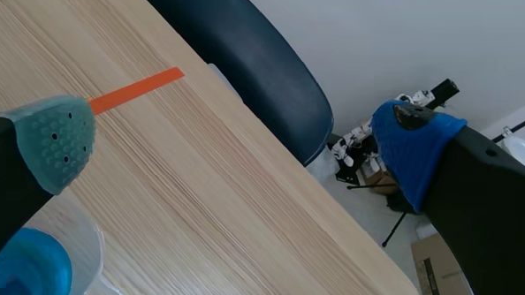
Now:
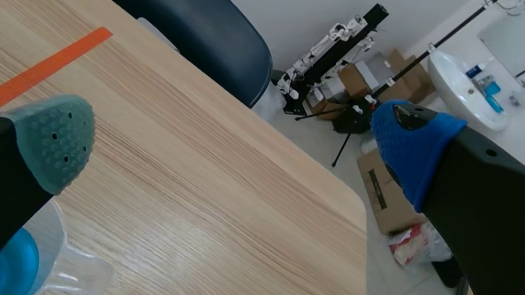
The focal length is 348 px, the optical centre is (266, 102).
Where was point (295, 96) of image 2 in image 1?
[350, 163]
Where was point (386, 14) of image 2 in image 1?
[456, 91]
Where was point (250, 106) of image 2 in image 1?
[305, 164]
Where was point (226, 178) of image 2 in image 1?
[270, 237]
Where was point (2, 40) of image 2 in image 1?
[87, 67]
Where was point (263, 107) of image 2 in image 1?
[316, 170]
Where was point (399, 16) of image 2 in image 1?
[470, 94]
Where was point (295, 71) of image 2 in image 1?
[352, 138]
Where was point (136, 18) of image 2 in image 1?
[207, 63]
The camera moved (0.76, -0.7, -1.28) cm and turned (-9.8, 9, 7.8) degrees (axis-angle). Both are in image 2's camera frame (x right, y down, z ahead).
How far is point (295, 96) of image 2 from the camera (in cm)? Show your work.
Same point in image 1: (350, 163)
Lens distortion: small
Corrected for the turn = (350, 163) rotated by (9.8, -9, -7.8) degrees = (296, 94)
Shift in y = 94 − 96 = -2 px, too small to triangulate
Depth by eye ≈ 197.8 cm
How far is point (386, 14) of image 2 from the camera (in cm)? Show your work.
Same point in image 1: (456, 91)
Lens distortion: small
Corrected for the turn = (456, 91) rotated by (9.8, -9, -7.8) degrees = (387, 12)
Shift in y = 12 − 14 = -2 px, too small to triangulate
Depth by eye ≈ 163.5 cm
